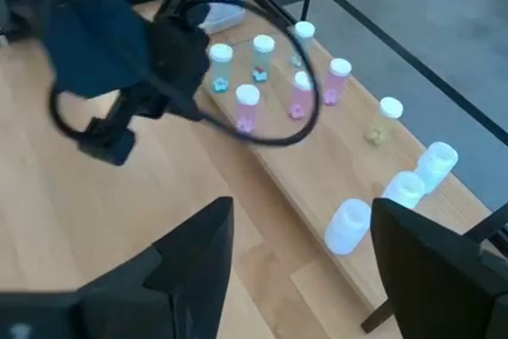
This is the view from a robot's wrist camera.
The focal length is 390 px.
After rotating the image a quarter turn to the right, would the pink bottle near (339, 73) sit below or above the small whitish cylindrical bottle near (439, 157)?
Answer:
Above.
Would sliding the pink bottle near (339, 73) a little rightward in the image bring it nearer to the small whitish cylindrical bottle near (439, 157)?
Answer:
Yes.
